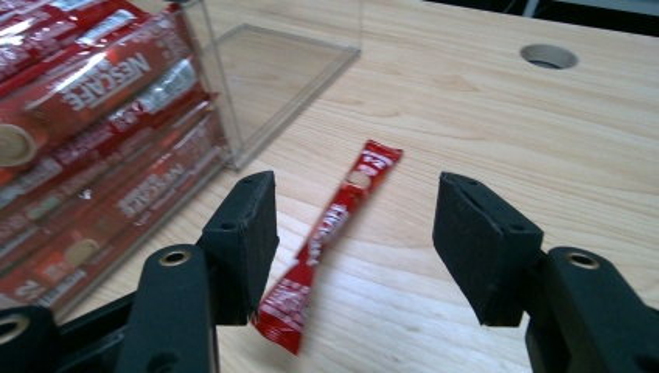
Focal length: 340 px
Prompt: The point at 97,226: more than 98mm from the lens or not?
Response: yes

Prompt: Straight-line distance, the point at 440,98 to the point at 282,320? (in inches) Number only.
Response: 8.6

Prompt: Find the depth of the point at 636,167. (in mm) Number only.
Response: 220

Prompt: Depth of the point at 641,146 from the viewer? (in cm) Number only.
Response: 23.3

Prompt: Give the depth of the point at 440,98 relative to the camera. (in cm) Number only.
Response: 27.8

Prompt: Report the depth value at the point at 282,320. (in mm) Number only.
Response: 142

